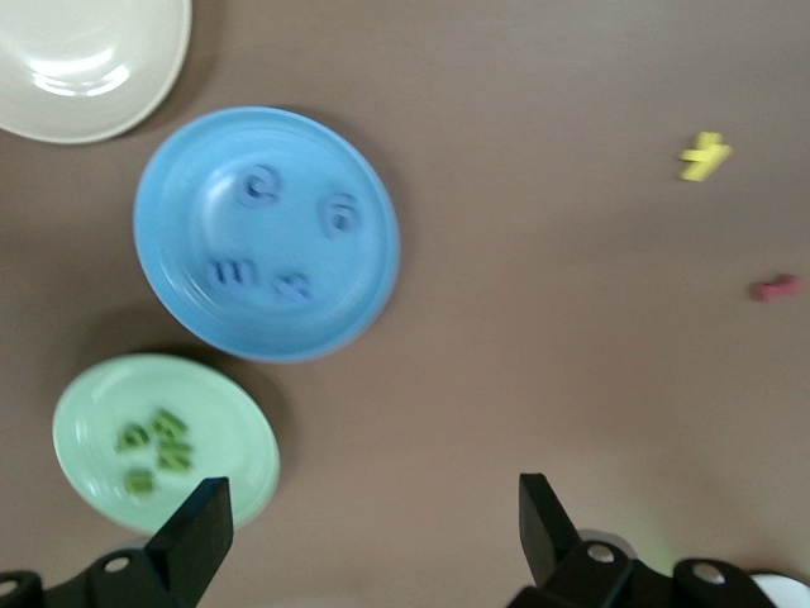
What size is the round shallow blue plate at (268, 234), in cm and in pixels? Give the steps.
Physical span ≈ 19.9 cm
Opposite edges: (134, 234), (398, 234)
Span in pixels = 398 - 134 = 264 px
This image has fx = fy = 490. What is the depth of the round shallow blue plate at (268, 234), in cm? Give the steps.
Distance = focal length · physical span / span in pixels = 490 · 19.9 / 264 = 36.9 cm
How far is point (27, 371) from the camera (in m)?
0.44
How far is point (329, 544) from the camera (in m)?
0.53
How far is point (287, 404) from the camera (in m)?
0.46
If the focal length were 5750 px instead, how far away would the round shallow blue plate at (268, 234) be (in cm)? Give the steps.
Distance = focal length · physical span / span in pixels = 5750 · 19.9 / 264 = 433.4 cm
